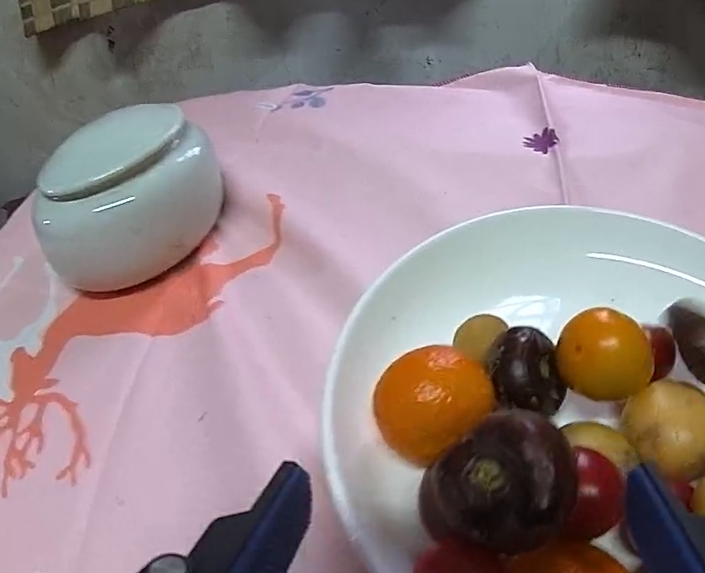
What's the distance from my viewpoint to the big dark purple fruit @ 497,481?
Around 126mm
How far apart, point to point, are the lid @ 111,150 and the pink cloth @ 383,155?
Around 194mm
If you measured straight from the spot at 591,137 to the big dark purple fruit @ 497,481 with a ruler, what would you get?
Around 340mm
